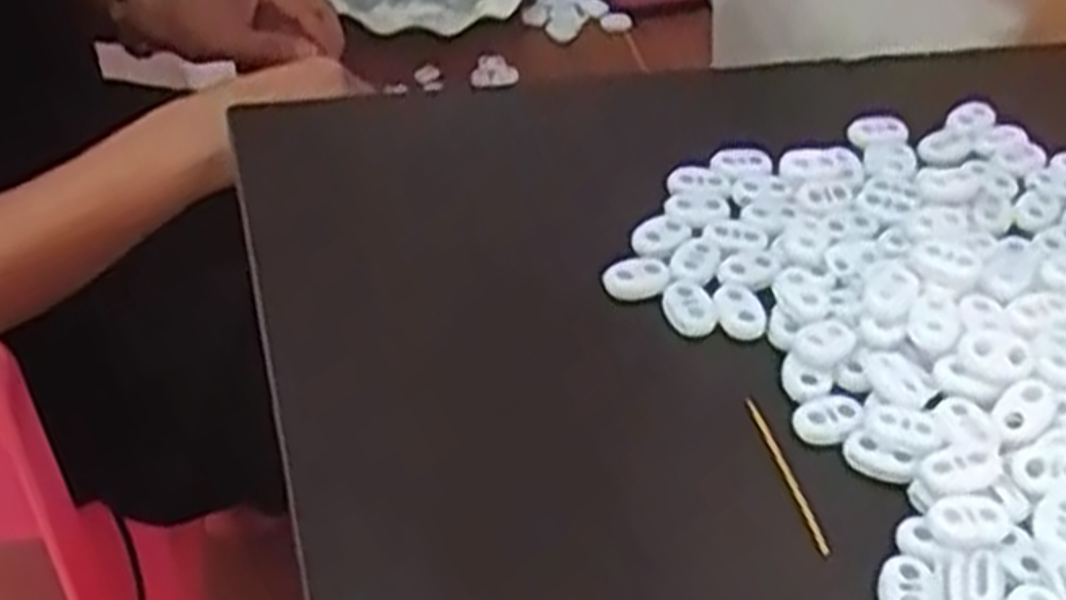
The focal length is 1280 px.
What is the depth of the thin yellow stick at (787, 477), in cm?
37.5
